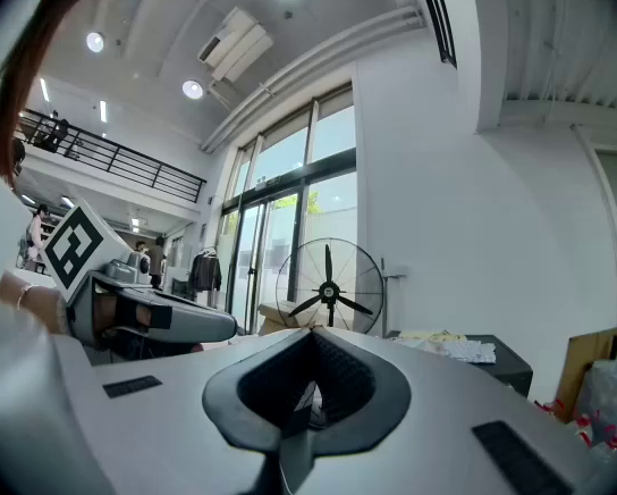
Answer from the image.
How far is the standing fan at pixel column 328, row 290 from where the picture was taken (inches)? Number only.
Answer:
43.5
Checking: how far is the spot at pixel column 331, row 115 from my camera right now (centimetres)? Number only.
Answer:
229.7
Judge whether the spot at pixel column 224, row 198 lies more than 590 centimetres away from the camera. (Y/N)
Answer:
N.
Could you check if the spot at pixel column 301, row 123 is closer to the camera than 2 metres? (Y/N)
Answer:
N.
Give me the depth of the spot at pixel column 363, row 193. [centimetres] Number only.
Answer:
144.0
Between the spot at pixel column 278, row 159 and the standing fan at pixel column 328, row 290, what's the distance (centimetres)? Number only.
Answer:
264.0
